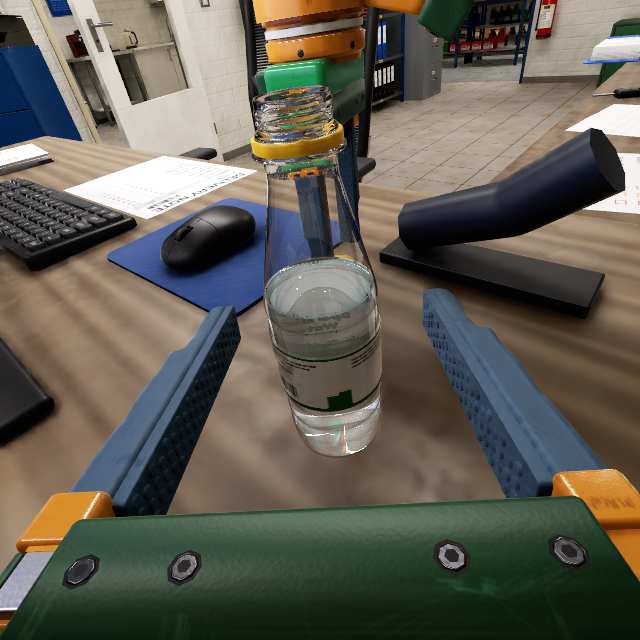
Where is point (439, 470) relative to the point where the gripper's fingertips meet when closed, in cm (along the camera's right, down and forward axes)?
(5.7, 7.9, 2.7)

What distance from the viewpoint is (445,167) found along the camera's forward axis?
8.860 ft

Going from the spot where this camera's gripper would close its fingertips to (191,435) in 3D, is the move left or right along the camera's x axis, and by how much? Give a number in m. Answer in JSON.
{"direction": "left", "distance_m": 0.041}

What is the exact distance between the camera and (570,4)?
409.3cm

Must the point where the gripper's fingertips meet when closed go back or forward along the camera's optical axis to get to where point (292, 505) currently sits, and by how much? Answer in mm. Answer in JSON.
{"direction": "forward", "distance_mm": 22}

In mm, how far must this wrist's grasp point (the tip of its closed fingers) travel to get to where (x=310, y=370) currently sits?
26

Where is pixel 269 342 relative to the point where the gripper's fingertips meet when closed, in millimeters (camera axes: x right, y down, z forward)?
(-42, 19, 122)

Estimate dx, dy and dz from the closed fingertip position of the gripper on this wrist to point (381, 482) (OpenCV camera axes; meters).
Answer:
(0.027, 0.085, 0.026)

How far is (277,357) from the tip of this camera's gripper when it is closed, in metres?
0.031

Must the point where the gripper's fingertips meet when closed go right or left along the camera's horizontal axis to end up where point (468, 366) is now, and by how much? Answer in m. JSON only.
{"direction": "right", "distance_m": 0.038}

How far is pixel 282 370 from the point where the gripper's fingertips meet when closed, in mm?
35

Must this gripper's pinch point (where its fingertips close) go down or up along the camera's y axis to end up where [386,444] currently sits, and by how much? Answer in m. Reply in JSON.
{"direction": "down", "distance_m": 0.071}

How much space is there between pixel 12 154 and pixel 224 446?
1.085m

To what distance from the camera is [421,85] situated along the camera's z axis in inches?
179.43

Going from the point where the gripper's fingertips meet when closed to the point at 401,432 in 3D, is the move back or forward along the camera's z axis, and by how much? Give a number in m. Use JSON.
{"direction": "forward", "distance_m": 0.047}

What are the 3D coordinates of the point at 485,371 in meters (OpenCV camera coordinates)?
(0.045, 0.014, 0.105)

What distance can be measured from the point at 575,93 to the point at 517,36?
3340mm

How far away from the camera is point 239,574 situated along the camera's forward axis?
0.052 metres

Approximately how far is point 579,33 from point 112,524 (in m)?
5.918

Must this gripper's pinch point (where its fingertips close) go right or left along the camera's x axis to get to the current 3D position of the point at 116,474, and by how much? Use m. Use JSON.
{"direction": "left", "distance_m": 0.048}
